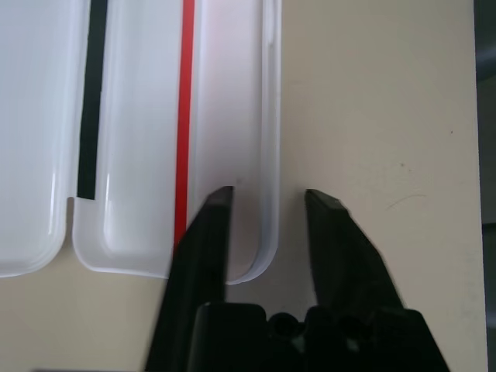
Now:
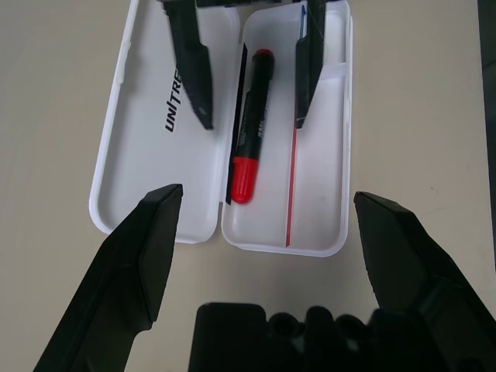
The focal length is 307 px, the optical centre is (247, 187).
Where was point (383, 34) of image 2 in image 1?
out of view
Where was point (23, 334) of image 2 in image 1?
out of view
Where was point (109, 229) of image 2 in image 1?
out of view
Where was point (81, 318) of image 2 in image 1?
on the gripper
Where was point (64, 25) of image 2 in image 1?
out of view
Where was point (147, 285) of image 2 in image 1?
on the gripper
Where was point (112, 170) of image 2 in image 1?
out of view
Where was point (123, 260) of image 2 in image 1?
on the gripper
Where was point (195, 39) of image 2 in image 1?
out of view
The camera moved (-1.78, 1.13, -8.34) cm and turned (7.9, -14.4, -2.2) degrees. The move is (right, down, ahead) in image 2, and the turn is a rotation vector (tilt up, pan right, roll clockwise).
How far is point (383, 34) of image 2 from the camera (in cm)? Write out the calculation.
Same point in image 1: out of view, so can't triangulate
Depth by eye ~ 22.5 cm
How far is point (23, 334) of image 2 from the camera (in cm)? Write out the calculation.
Same point in image 1: out of view, so can't triangulate
Depth by eye ~ 28.1 cm
